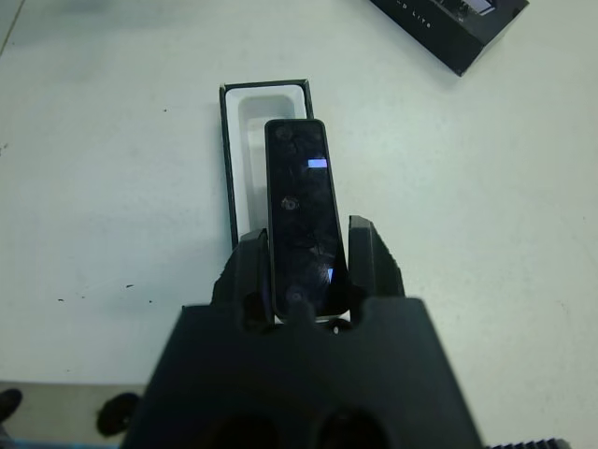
3D distance between pixel (581, 284) and pixel (142, 204): 26.4 cm
depth to pixel (371, 132): 17.4 cm
Euclidean distance pixel (446, 324) to pixel (579, 17): 26.4 cm
deeper object, pixel (581, 284) vs pixel (579, 17): Pixel (579, 17)
pixel (249, 90) observed depth: 14.9 cm
